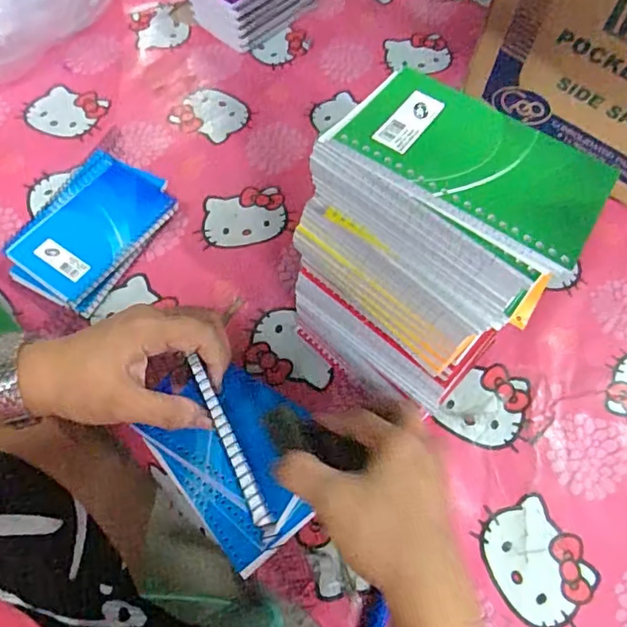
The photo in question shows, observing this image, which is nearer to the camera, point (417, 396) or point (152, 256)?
point (417, 396)

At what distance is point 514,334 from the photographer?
489 millimetres

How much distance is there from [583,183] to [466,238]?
74 millimetres

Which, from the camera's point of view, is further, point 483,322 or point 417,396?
point 417,396

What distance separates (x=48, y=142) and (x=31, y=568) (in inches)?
15.97

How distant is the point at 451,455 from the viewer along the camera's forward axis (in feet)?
1.42

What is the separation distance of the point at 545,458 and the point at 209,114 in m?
0.47

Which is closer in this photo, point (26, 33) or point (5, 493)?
point (5, 493)

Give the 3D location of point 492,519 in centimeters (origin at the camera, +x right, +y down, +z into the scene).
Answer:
(13.5, 15.6, 41.7)

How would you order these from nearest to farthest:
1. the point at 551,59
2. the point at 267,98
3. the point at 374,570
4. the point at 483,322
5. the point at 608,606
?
the point at 374,570
the point at 483,322
the point at 608,606
the point at 551,59
the point at 267,98

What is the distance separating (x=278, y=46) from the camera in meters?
0.65

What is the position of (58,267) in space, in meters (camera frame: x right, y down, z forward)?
(-0.222, -0.040, 0.478)

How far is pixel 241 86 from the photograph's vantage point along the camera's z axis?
2.019ft

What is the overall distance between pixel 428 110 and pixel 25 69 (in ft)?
1.64

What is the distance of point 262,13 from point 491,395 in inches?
19.50

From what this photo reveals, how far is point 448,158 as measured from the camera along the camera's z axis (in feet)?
0.92

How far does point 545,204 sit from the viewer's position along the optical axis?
0.897 ft

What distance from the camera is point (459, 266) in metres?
0.28

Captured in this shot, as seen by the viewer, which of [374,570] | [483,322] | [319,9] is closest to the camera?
[374,570]

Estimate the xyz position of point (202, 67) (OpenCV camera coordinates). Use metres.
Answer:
(-0.128, -0.283, 0.629)

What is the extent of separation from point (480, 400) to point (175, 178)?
363 mm

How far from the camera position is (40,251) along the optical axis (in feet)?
1.58

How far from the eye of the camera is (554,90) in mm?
527
